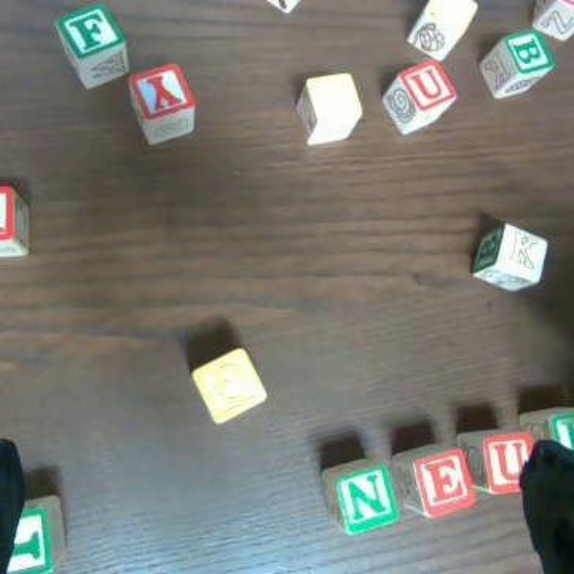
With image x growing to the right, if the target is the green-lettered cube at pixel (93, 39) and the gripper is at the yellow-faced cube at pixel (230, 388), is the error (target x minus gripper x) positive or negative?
negative
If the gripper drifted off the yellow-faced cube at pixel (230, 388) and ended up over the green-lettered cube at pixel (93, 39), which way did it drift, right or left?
left
